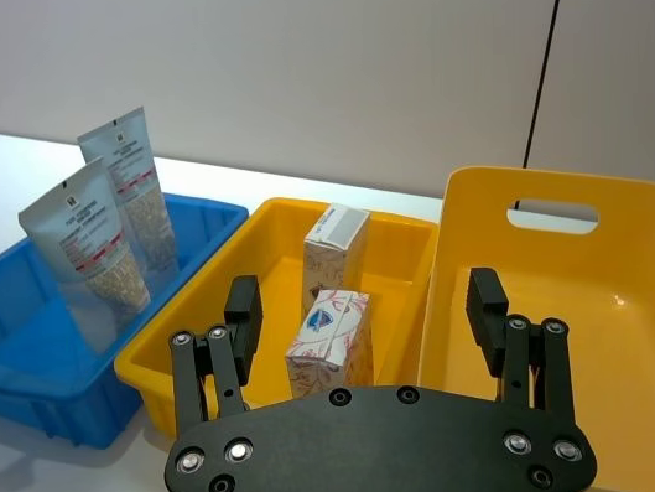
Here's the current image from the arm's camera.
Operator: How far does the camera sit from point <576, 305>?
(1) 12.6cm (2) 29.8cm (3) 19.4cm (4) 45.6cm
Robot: 4
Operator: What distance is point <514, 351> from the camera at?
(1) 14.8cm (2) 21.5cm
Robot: 1
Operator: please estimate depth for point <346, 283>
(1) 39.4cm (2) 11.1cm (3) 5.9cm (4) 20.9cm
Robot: 1
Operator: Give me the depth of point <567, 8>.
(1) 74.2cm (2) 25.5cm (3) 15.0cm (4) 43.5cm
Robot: 4
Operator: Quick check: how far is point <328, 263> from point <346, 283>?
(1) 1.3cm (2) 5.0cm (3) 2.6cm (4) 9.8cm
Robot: 3
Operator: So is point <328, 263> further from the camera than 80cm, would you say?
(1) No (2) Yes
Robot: 1
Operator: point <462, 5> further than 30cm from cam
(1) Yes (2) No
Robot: 1
